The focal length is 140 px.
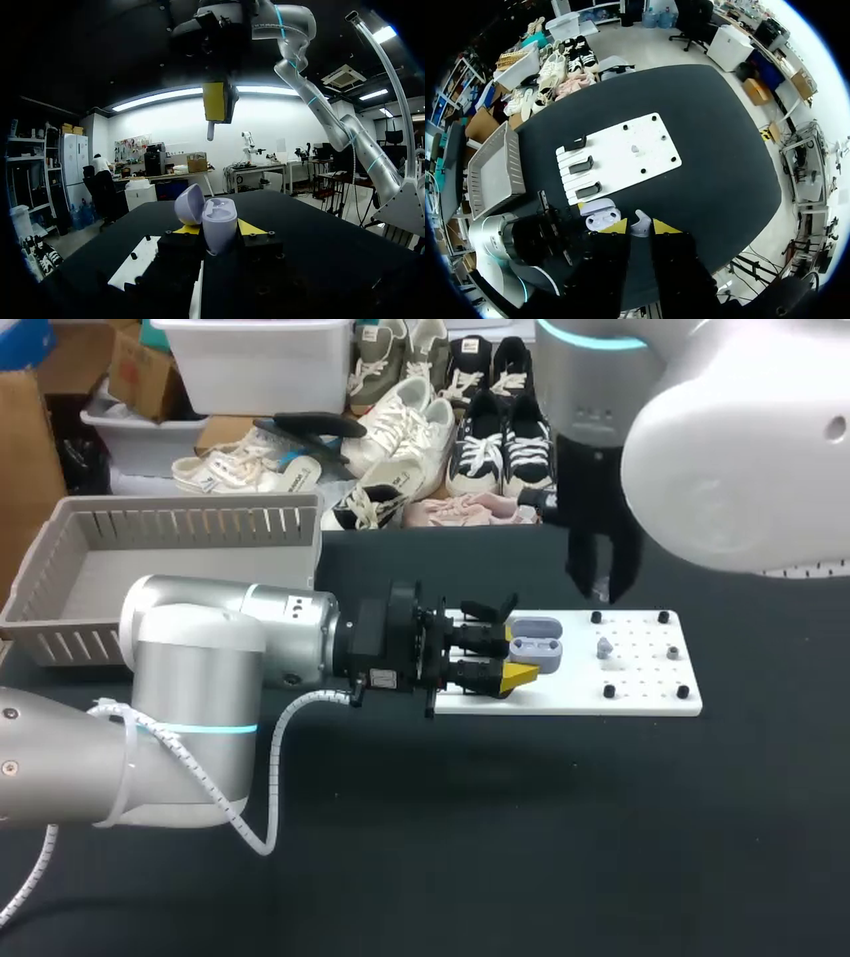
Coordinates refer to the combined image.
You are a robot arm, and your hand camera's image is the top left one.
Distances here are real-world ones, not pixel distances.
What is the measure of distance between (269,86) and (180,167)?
8.371ft

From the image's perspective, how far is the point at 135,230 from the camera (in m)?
0.334

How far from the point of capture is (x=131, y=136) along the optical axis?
2.952 meters

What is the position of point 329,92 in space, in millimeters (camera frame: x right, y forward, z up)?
(3262, 2857, 2269)

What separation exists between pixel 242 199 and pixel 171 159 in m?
2.629

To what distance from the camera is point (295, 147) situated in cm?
322.3

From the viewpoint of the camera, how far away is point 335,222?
0.251 metres

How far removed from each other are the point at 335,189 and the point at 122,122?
560.7 cm

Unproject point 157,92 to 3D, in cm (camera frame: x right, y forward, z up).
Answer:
(-140.3, 250.4, 162.4)

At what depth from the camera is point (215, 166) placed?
3.093 metres

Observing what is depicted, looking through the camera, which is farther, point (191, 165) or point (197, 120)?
point (197, 120)

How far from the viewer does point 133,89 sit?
2.588 meters

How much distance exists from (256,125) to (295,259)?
10.725 feet

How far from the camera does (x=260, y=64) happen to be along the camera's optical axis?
2.556m

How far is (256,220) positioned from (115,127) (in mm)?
4170

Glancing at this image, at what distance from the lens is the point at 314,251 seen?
0.186m

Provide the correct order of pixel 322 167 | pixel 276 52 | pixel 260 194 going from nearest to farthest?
pixel 260 194 → pixel 276 52 → pixel 322 167

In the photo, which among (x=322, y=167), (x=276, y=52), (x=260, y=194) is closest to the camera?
(x=260, y=194)

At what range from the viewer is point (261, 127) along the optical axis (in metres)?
3.172

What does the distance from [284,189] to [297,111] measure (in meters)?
2.319

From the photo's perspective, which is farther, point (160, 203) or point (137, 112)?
point (137, 112)

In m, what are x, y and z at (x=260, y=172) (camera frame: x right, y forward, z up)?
(0.916, 3.209, -0.118)
